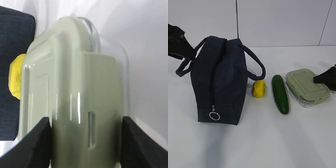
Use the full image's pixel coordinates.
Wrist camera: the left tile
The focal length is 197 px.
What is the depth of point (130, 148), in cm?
9.8
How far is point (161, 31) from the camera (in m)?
0.139
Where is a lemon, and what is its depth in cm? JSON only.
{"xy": [16, 77], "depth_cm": 27.6}
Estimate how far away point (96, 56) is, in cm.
10.4
